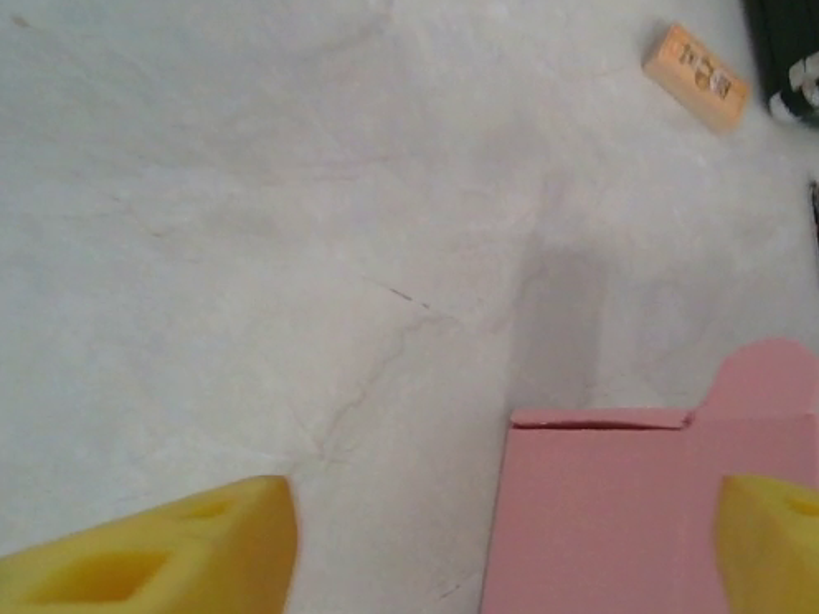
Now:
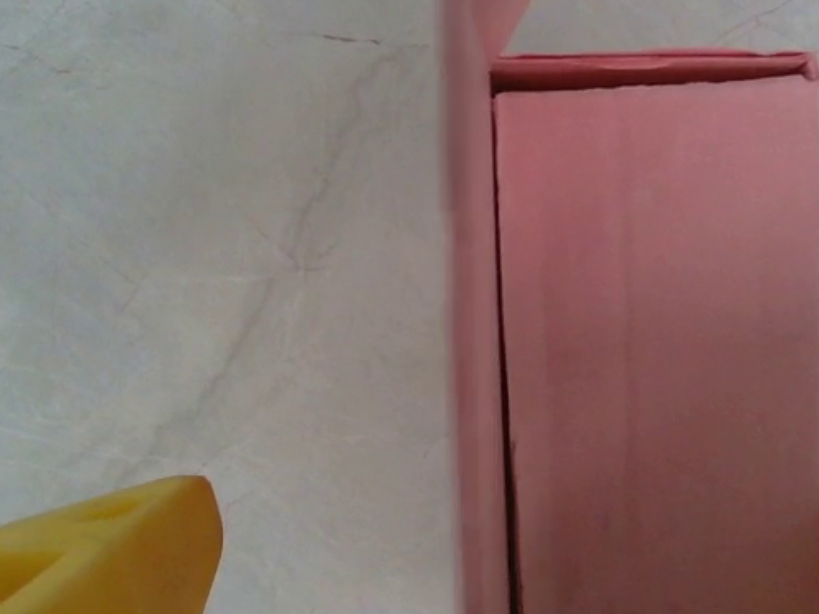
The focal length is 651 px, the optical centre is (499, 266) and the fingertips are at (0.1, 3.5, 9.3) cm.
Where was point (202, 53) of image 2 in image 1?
[292, 267]
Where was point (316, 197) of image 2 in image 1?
[353, 404]
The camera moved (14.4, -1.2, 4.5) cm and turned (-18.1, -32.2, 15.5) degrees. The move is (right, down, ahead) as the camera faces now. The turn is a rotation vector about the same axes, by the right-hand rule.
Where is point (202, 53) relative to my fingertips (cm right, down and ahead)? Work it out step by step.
In image 1: (292, 267)
Lens distortion: small
With the camera's turn undone = (292, 267) rotated by (18.1, 32.2, -15.5) degrees = (644, 60)
Parallax in x = 644 − 202 = 442 px
Pixels from centre = 644 − 499 = 145 px
Depth = (focal length × move right − pixels from centre × move ahead) / parallax = (651 × 14.4 − 145 × 4.5) / 442 = (9374.4 − 652.5) / 442 = 8721.9 / 442 = 19.7 cm
Right of the camera = (x − centre x) × depth / focal length = (202 − 499) × 19.7 / 651 = -9.0 cm
Down from the camera = (y − centre y) × depth / focal length = (53 − 266) × 19.7 / 651 = -6.4 cm
Offset = (right, down, depth) − fingertips = (-9.0, -6.4, 19.7) − (0.1, 3.5, 9.3) = (-9.1, -9.9, 10.4) cm
Would the fingertips close on that exact spot? no
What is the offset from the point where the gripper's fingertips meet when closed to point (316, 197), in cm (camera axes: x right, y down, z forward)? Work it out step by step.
In image 1: (353, 404)
Lens distortion: small
With the camera's turn undone = (353, 404) rotated by (18.1, 32.2, -15.5) degrees = (743, 177)
Parallax in x = 743 − 316 = 427 px
Pixels from centre = 743 − 499 = 244 px
Depth = (focal length × move right − pixels from centre × move ahead) / parallax = (651 × 14.4 − 244 × 4.5) / 427 = (9374.4 − 1098) / 427 = 8276.4 / 427 = 19.4 cm
Right of the camera = (x − centre x) × depth / focal length = (316 − 499) × 19.4 / 651 = -5.5 cm
Down from the camera = (y − centre y) × depth / focal length = (197 − 266) × 19.4 / 651 = -2.1 cm
Offset = (right, down, depth) − fingertips = (-5.5, -2.1, 19.4) − (0.1, 3.5, 9.3) = (-5.6, -5.6, 10.1) cm
Would the fingertips close on that exact spot? no
